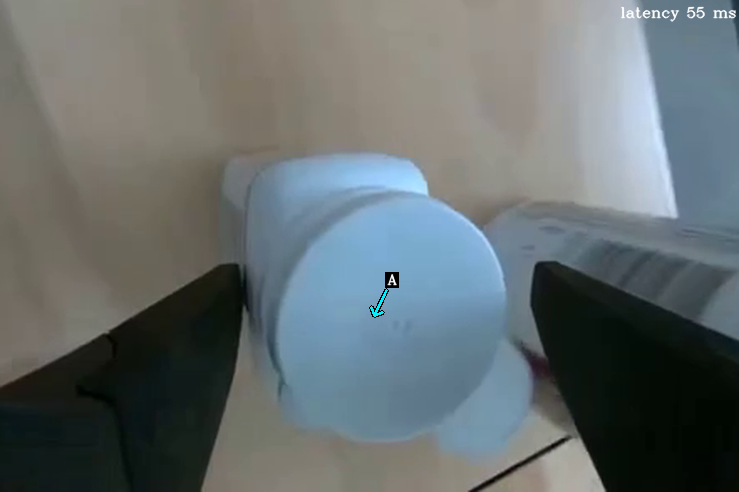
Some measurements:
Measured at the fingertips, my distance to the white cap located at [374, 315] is 0.024 m.
